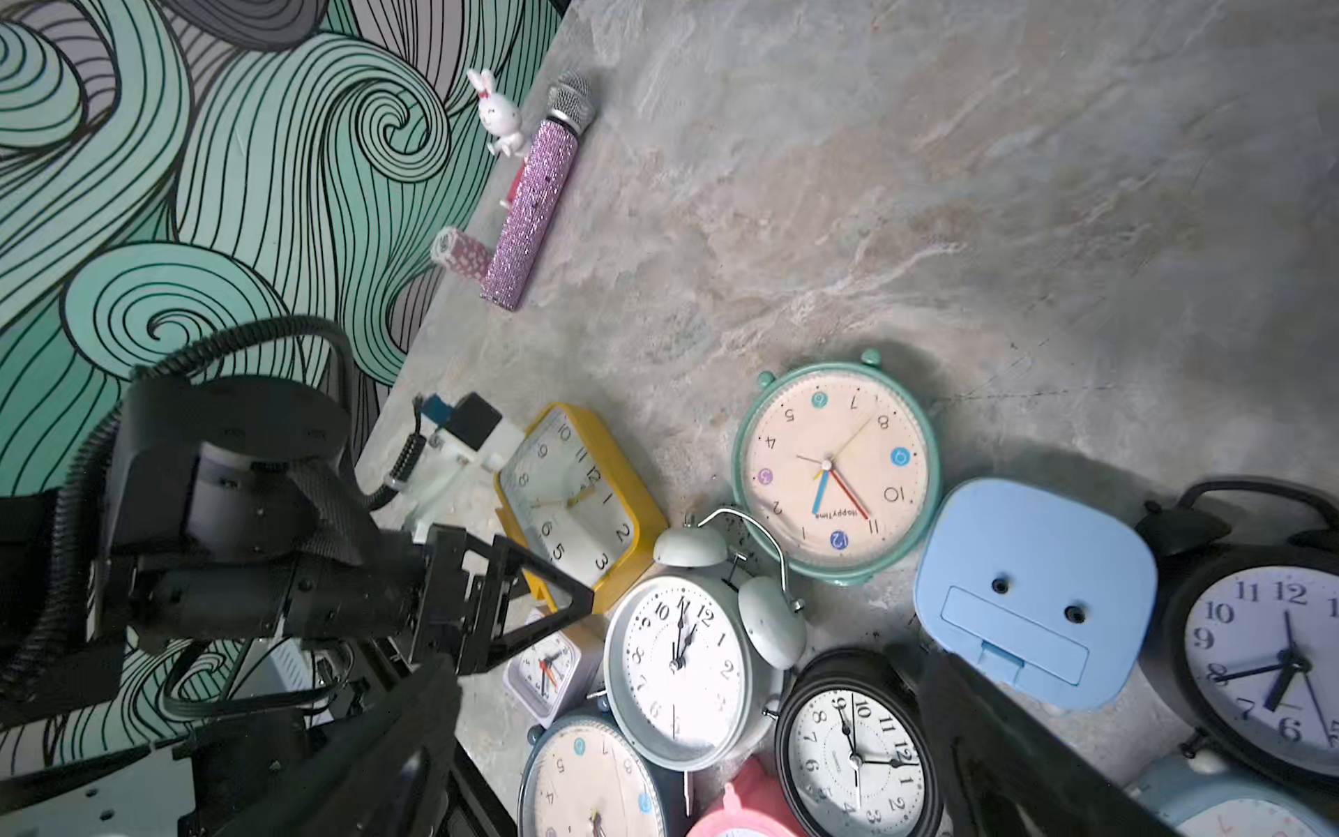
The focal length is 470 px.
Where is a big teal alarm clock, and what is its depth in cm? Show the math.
Pixel: (834, 443)
Edge pixels: (734, 495), (936, 450)
Size in pixels = √((936 - 734)² + (495 - 450)²) = 207 px
Actual size ≈ 12.1 cm
Distance from the camera = focal length × actual size / size in pixels = 470 × 12.1 / 207 = 27.5 cm
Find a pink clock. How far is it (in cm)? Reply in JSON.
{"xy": [746, 809], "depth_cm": 25.7}
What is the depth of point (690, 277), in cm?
40.5
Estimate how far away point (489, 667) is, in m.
0.253
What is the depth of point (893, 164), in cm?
34.7
